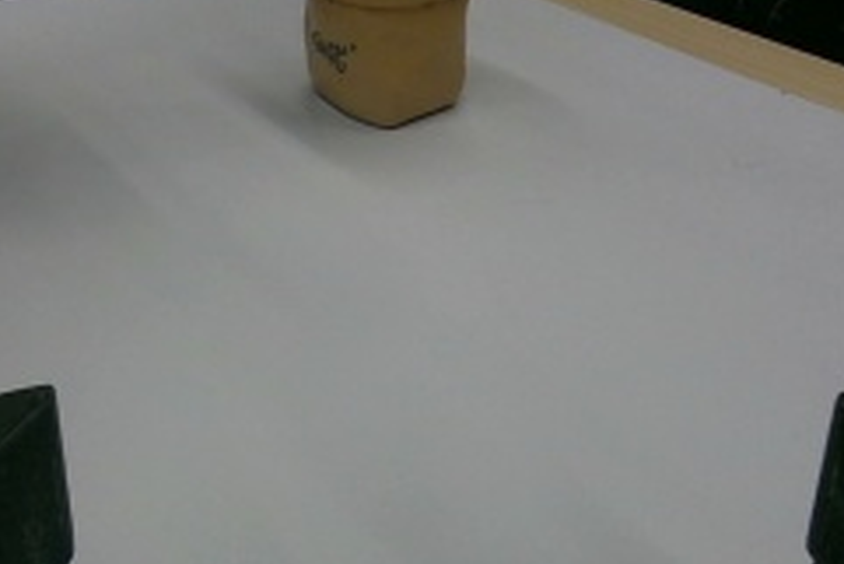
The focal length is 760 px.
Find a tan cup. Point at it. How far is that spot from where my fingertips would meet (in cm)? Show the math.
Where the fingertips would meet: at (429, 425), depth ≈ 11.2 cm
Tan cup: at (390, 33), depth ≈ 33.2 cm
Forward = object depth - fingertip depth = 33.2 - 11.2 = 22.0 cm
Right of the fingertips ≈ 0.1 cm
Down from the fingertips ≈ -15.6 cm
Straight-line distance = sqrt(forward^2 + right^2 + down^2) = sqrt(22.0^2 + 0.1^2 + (-15.6)^2) = 27.0 cm
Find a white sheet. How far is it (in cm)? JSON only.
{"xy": [471, 383], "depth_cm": 24.7}
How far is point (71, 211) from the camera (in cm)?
32.8
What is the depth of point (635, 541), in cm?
20.3
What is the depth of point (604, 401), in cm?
24.0
